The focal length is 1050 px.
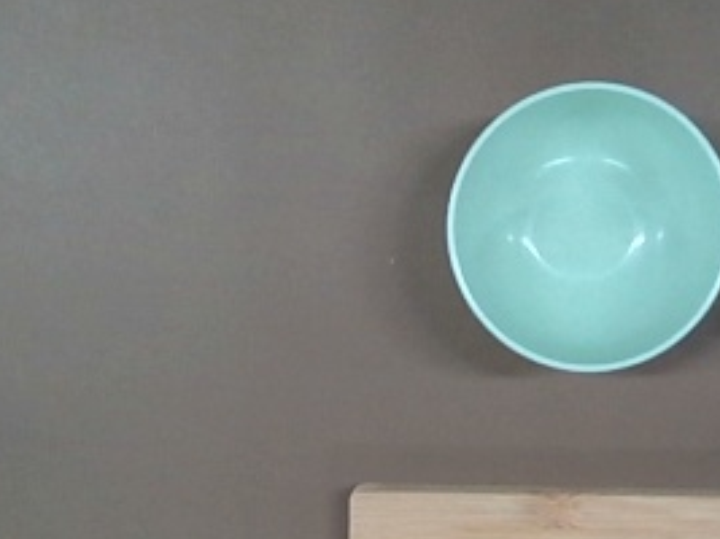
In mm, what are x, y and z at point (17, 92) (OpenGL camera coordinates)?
(-155, 80, -516)

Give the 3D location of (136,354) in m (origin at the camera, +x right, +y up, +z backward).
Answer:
(-0.105, -0.042, -0.514)

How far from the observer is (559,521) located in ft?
1.562

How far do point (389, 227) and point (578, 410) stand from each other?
0.124m

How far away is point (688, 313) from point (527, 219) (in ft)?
0.283

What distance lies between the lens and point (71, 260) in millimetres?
516

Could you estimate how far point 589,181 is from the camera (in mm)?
465

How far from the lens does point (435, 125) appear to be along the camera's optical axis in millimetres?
490

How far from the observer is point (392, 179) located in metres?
0.494

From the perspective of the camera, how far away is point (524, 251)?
0.470 meters

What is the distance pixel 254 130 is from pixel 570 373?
0.185 m

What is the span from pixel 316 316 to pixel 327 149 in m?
0.078

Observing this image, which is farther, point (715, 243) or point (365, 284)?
point (365, 284)

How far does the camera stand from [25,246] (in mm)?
519

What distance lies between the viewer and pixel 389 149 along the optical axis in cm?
49.3

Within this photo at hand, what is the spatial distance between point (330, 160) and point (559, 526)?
0.663 feet

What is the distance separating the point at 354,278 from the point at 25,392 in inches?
6.64

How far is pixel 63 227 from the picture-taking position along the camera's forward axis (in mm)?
516

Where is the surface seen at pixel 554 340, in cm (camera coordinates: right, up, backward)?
(8.5, -3.1, -45.0)
